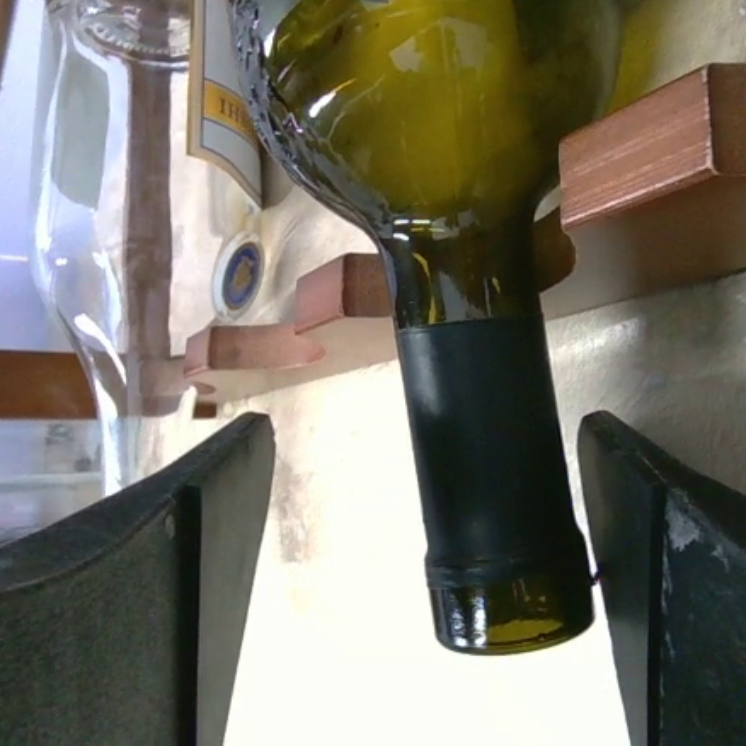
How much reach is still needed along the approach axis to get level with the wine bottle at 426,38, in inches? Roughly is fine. 1in
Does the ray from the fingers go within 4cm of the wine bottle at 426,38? nope
